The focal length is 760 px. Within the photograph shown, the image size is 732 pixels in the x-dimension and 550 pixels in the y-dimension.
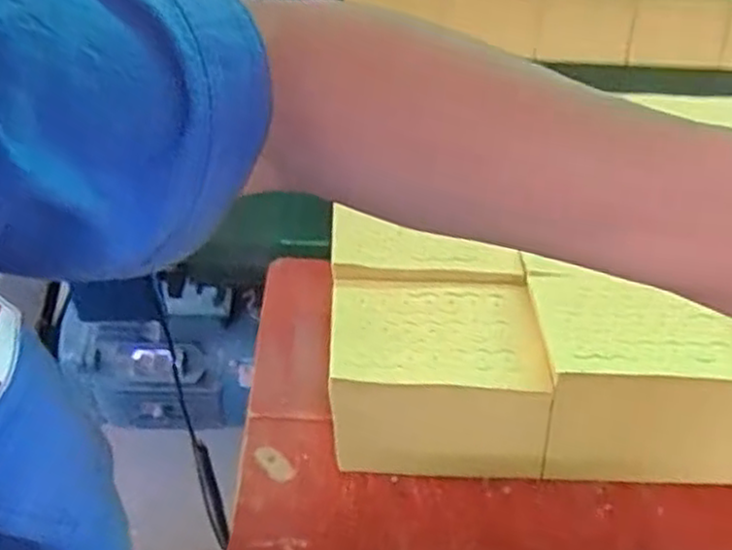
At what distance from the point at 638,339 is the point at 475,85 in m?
0.351

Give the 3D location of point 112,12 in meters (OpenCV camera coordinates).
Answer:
(-0.093, -0.096, 0.277)

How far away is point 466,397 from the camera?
1.784 ft

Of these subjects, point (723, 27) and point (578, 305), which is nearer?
point (578, 305)

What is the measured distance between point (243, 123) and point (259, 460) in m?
0.363

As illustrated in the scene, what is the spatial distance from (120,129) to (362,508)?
14.96 inches

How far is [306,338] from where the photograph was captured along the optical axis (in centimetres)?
75.9

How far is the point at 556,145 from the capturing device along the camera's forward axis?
0.264 metres

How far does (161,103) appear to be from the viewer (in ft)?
0.932

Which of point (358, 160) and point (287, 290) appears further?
point (287, 290)

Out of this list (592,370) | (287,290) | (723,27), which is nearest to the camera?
(592,370)

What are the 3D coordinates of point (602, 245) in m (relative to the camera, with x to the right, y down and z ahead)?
(0.084, -0.011, 0.269)

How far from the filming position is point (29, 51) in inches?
9.91

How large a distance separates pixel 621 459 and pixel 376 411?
0.198m

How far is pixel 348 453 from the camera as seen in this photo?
1.916 feet

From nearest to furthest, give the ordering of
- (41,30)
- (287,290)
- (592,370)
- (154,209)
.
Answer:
(41,30)
(154,209)
(592,370)
(287,290)

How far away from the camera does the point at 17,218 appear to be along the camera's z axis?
10.62 inches

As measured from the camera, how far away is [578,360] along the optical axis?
54.0 cm

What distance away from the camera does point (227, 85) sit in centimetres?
29.2

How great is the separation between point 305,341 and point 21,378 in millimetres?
504

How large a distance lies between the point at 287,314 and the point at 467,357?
25.9cm

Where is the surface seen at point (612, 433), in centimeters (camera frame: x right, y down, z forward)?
(18.4, 11.9, 56.7)

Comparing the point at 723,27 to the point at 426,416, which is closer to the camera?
the point at 426,416
